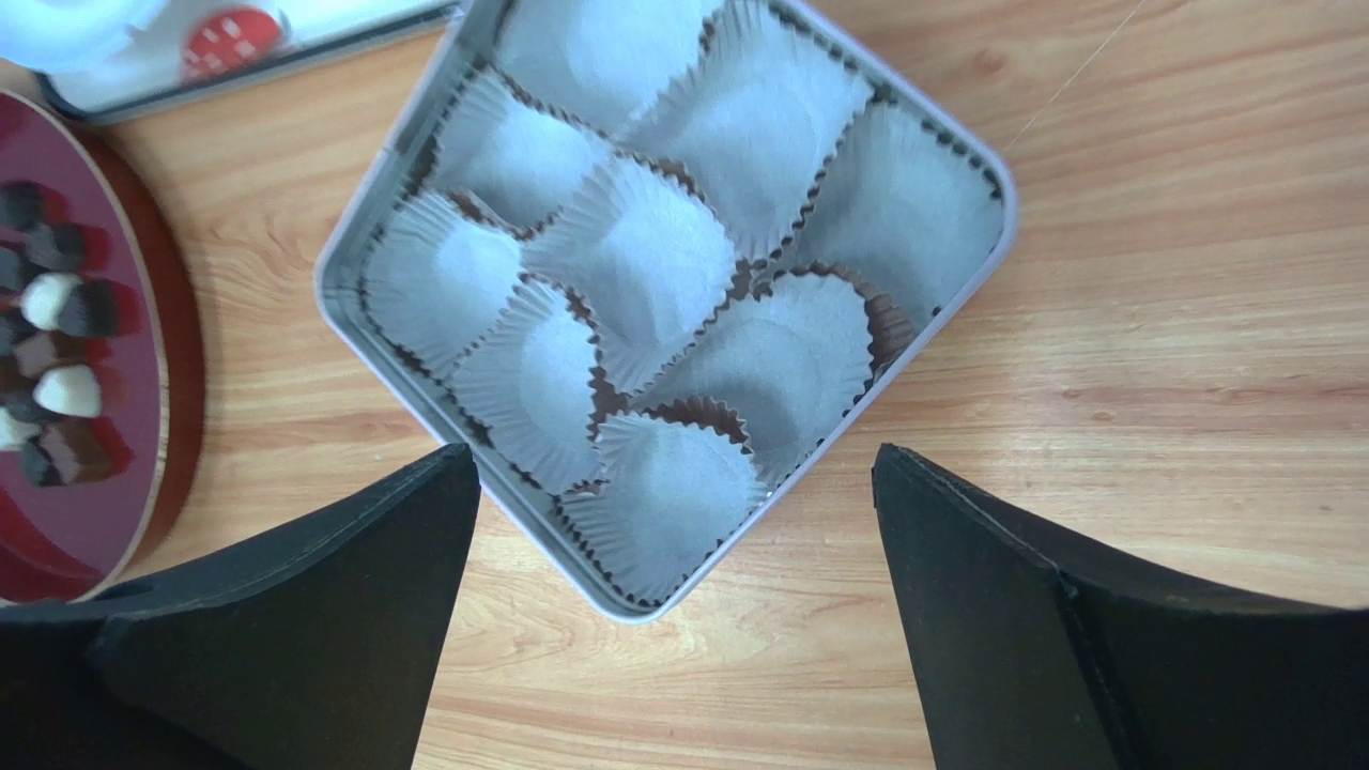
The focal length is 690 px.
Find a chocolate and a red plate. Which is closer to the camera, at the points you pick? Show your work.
Chocolate: at (88, 319), depth: about 37.7 cm
Red plate: at (82, 527), depth: about 42.5 cm
Comparison: 37.7 < 42.5
Closer: chocolate
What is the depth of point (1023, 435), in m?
0.23
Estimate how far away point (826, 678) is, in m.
0.27
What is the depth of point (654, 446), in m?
0.25
